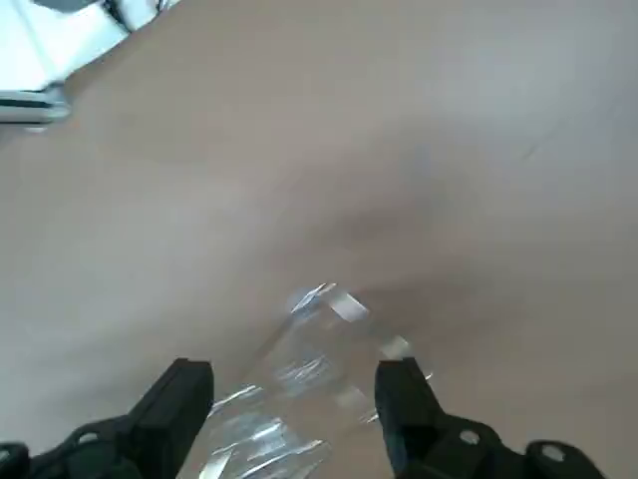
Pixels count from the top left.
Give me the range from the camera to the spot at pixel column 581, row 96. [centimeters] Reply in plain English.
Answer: It's about 38.7 centimeters away.
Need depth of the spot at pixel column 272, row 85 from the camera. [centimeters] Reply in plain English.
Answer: I'd estimate 47.7 centimeters.
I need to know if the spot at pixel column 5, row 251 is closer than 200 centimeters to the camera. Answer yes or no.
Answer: Yes
